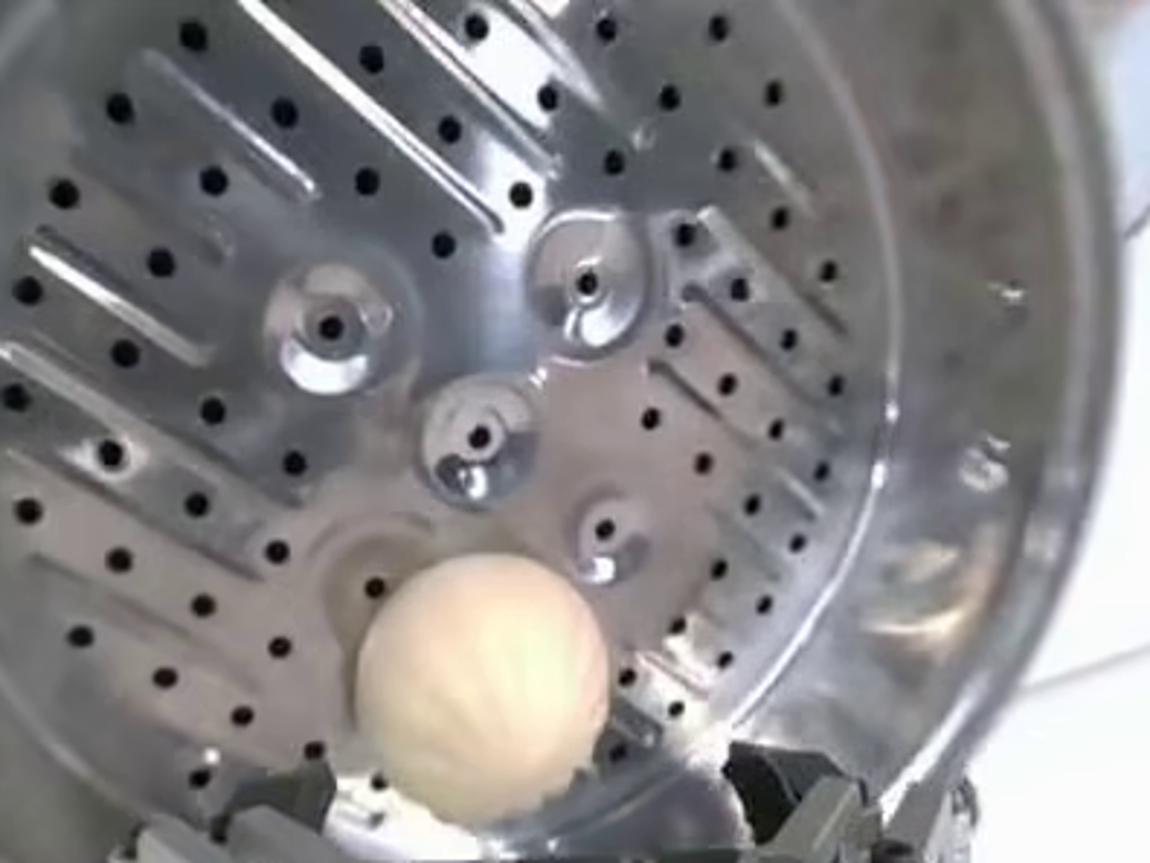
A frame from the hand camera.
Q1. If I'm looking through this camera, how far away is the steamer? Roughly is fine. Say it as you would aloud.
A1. two hundred fifty millimetres

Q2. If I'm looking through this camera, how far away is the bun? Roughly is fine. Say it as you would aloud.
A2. two hundred thirty-four millimetres

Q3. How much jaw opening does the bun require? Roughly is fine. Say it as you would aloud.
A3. sixty-six millimetres

